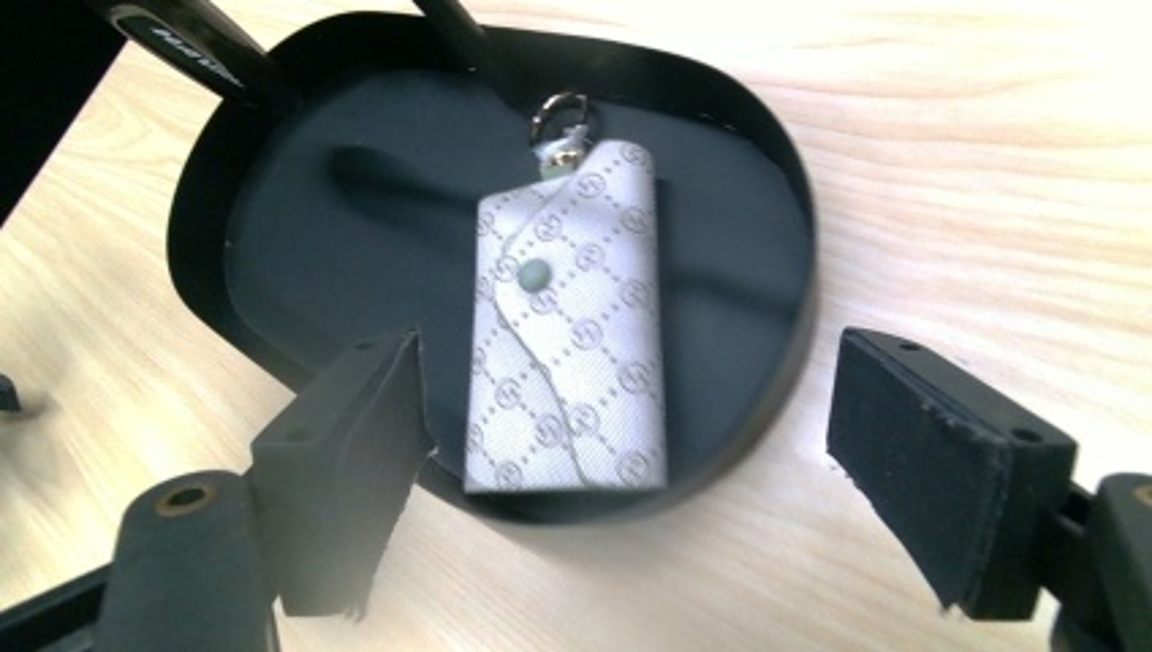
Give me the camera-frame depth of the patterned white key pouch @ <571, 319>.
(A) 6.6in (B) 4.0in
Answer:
(A) 6.6in
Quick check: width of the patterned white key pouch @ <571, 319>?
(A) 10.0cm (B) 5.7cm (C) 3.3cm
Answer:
(B) 5.7cm
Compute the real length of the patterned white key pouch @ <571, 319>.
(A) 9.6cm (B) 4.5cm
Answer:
(A) 9.6cm
